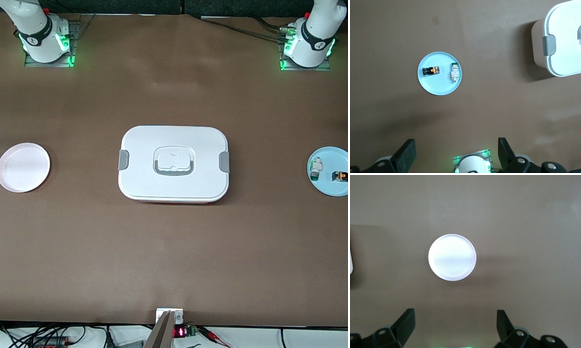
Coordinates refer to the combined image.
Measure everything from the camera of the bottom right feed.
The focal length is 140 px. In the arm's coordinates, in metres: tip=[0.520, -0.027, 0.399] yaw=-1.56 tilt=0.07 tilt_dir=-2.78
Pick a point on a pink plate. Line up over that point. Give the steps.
Pink plate: at (452, 257)
Going straight down, the gripper lands at: (460, 258)
Gap right in the picture ≈ -0.031 m
Gap up in the picture ≈ 0.007 m
Picture right, in the arm's axes = (cos(yaw), sin(yaw)) = (cos(-1.56), sin(-1.56)) = (0.011, -1.000)
Picture up, in the arm's axes = (-sin(yaw), cos(yaw)) = (1.000, 0.011)
Move = gap right · picture right + gap up · picture up = -0.031 · (0.011, -1.000) + 0.007 · (1.000, 0.011) = (0.007, 0.031) m
Goal = tip + move = (0.520, -0.027) + (0.007, 0.031) = (0.527, 0.004) m
Length of the move = √(0.007² + 0.031²) = 0.032 m
Lined up before the move (within 0.02 m)? 0.032 ≥ 0.02, so no
